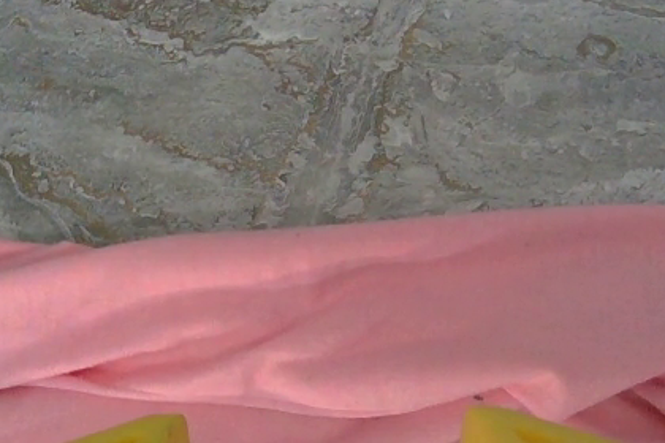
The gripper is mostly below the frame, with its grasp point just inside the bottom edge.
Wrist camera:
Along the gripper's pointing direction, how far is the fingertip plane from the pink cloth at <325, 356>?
Along the gripper's pointing direction, the pink cloth at <325, 356> lies ahead of the fingertips by 3.9 inches.
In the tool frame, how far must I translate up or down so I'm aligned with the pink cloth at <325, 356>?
For the arm to point straight at the pink cloth at <325, 356>, its up/down shift in the gripper's own frame is 2.6 inches down.
